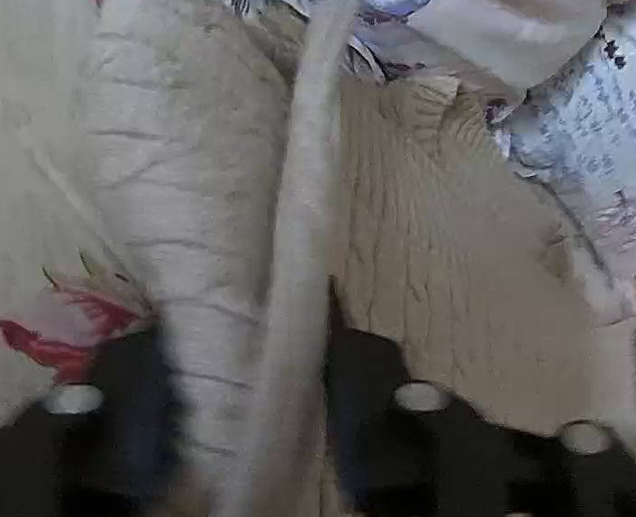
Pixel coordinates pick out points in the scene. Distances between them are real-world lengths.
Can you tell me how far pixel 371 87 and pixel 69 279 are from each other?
5.82 inches

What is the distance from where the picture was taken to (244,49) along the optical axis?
0.447 feet

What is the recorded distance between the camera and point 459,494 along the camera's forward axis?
0.07 metres

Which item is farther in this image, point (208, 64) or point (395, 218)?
point (395, 218)

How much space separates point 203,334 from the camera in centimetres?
10.7

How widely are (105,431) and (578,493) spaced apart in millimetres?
72

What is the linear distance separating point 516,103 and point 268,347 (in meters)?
0.23

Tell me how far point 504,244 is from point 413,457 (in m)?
0.23

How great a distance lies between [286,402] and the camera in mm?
104

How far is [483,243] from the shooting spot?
0.27m

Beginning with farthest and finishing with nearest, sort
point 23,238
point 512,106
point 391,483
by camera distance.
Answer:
point 512,106 → point 23,238 → point 391,483

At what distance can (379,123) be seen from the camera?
0.698ft

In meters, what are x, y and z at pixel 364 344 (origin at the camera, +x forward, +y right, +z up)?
(0.106, 0.009, -0.017)

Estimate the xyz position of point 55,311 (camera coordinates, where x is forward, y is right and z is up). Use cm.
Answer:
(10.7, -5.5, -1.3)

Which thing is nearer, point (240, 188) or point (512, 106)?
point (240, 188)

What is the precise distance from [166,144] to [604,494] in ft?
0.35

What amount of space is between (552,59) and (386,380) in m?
0.21

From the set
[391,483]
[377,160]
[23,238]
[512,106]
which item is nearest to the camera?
[391,483]

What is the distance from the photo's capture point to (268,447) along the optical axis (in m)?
0.10

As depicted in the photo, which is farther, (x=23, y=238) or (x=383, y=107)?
(x=383, y=107)

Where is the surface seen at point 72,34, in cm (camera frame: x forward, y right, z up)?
(12.3, -6.3, 5.6)

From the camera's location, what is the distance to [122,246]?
124 mm

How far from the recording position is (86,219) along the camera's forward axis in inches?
4.63
